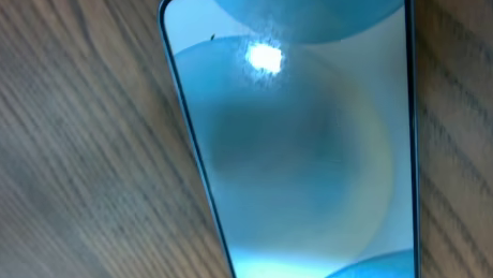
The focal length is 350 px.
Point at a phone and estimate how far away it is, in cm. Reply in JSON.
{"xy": [289, 57], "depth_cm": 10.5}
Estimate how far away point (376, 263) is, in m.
0.13
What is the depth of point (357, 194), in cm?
12.1
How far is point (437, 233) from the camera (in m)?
0.14
